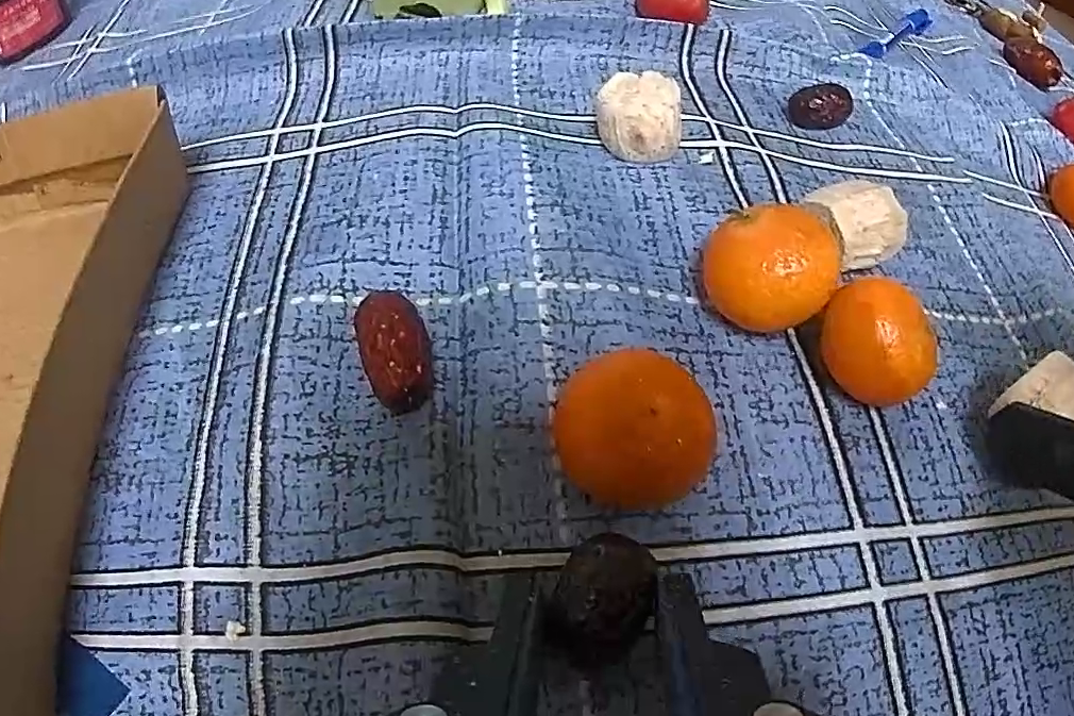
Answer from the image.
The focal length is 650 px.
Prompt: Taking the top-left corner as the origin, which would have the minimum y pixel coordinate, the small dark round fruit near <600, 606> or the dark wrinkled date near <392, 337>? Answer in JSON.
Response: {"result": "the dark wrinkled date"}

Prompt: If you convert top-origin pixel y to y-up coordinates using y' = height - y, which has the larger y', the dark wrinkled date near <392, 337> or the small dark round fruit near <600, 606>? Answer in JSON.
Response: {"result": "the dark wrinkled date"}

